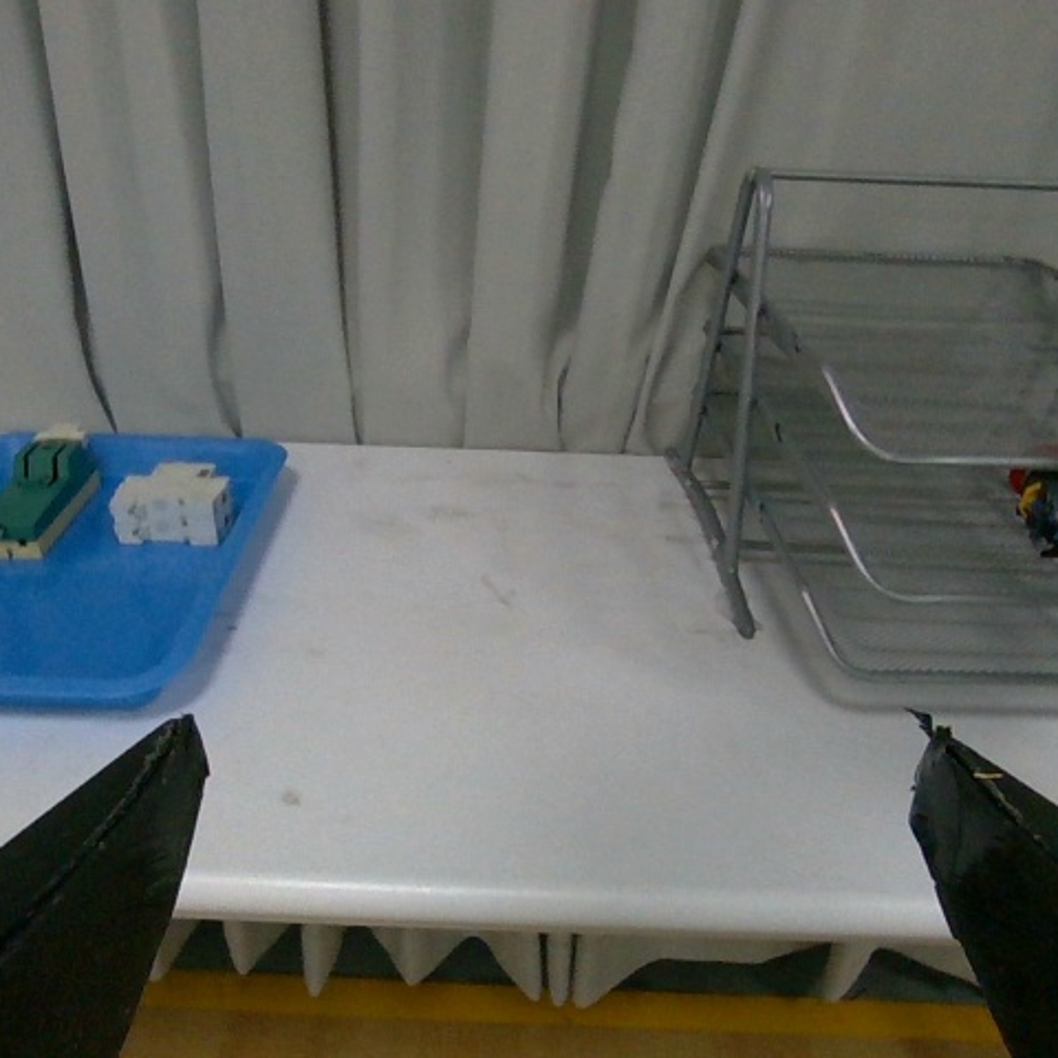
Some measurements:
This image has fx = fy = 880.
Operator: Exceeds 20 cm in width: the white blocky component seen at [173, 505]? Reply YES or NO.
Robot: NO
Operator: How far does the rack lie from the point of view of this shot (cm)? Reply in plain English.
Robot: Roughly 69.3 cm from the viewpoint.
Operator: Please determine how far apart the white blocky component seen at [173, 505] and the rack seen at [990, 391] are. [cm] Reply in plain English.
Robot: Estimated: 63.6 cm.
